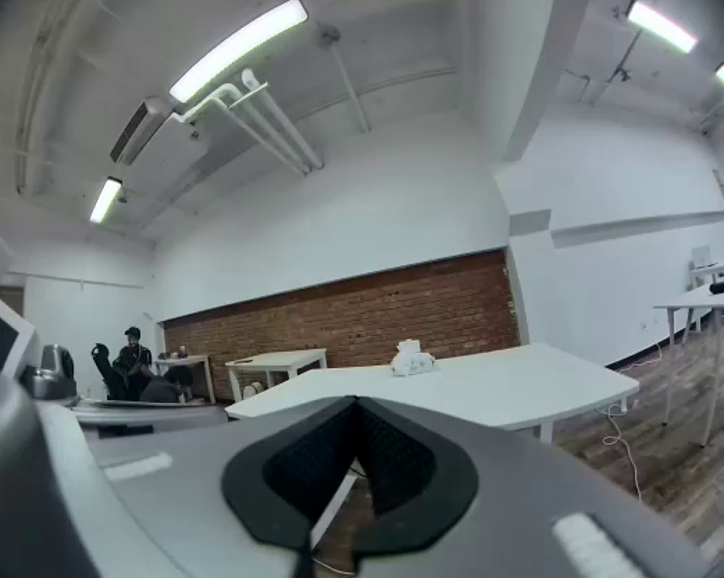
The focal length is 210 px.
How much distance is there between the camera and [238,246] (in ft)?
7.824

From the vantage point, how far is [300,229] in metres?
2.138

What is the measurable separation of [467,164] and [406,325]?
166.1 cm

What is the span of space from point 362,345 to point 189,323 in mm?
2866

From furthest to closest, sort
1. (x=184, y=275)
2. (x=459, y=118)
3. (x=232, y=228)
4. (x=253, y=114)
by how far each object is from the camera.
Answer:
(x=184, y=275)
(x=232, y=228)
(x=459, y=118)
(x=253, y=114)

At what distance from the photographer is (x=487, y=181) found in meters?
1.660

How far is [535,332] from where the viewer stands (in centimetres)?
139.3

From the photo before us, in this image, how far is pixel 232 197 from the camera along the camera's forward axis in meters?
2.522

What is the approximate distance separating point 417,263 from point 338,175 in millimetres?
1266

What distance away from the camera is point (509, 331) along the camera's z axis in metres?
1.629

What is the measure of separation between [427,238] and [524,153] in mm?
1215

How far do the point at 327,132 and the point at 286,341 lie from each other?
2.413 m

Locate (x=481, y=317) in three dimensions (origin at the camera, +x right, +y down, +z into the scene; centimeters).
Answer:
(107.0, 25.2, 171.6)

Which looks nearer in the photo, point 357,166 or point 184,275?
point 357,166

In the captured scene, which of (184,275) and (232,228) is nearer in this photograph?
(232,228)

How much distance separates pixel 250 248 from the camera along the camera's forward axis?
7.608 ft

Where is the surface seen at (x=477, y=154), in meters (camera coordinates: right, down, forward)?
(1.126, -1.318, 1.702)

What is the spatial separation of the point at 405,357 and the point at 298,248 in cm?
172.2

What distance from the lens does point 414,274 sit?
1923 millimetres

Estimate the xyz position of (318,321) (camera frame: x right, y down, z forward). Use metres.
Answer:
(-0.450, 0.341, 2.142)

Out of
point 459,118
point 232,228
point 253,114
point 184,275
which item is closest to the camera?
point 253,114

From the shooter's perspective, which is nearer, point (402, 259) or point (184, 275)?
point (402, 259)

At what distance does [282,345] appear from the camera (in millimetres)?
2236
